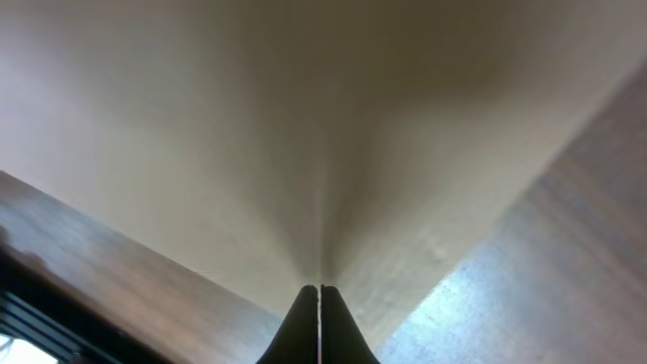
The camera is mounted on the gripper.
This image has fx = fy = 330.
**How far away from the viewer does the point at (568, 231) sit? Reply in plain English.**
From the viewpoint of this photo, the point at (568, 231) is 7.2 inches away.

**How far away from the viewer does the point at (159, 241) sit? Reply in plain English.**
From the viewpoint of this photo, the point at (159, 241) is 9.8 inches away.

**How far away from the viewer does the point at (100, 324) sit? Reply in plain English.**
From the viewpoint of this photo, the point at (100, 324) is 12.2 inches away.

**How far away from the viewer does the point at (608, 198) sit? Reply in plain English.**
From the viewpoint of this photo, the point at (608, 198) is 6.8 inches away.

